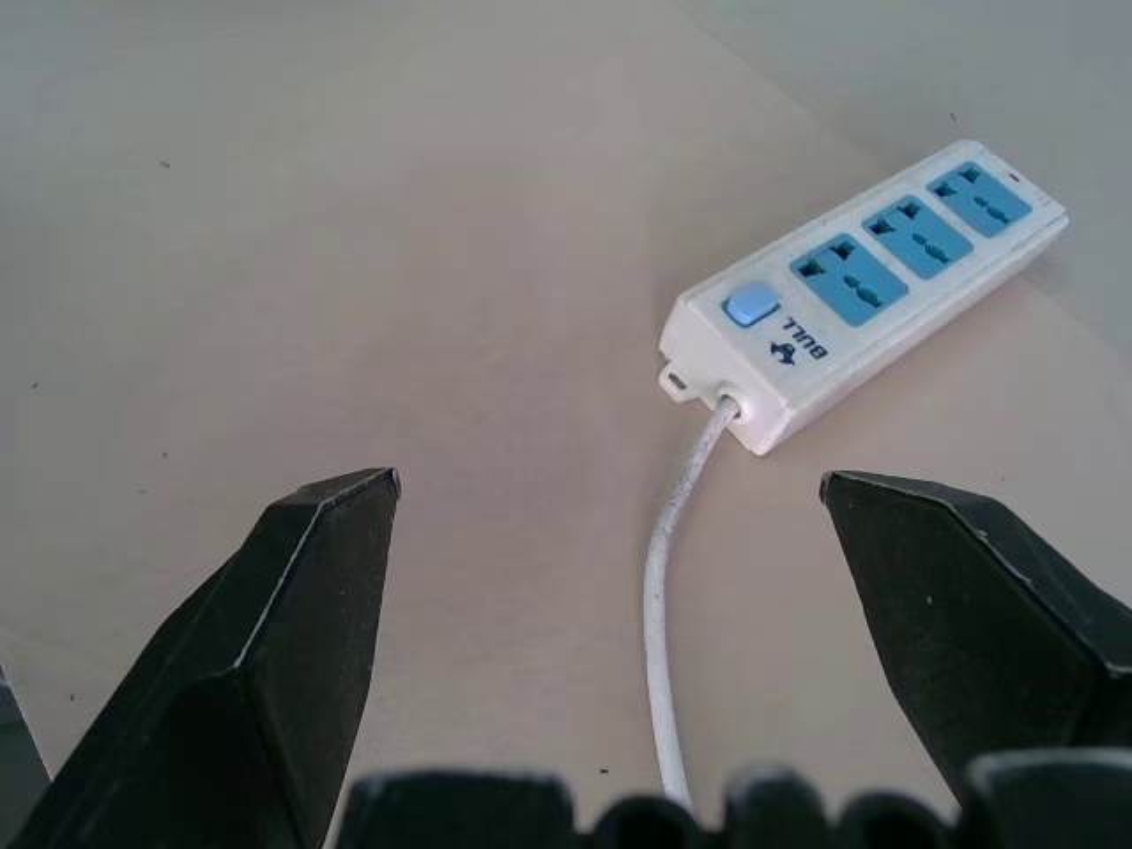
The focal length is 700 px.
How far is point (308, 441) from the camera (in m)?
0.238
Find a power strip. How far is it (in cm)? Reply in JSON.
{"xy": [803, 319], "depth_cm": 23.6}
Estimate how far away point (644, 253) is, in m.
0.304
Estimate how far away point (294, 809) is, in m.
0.064
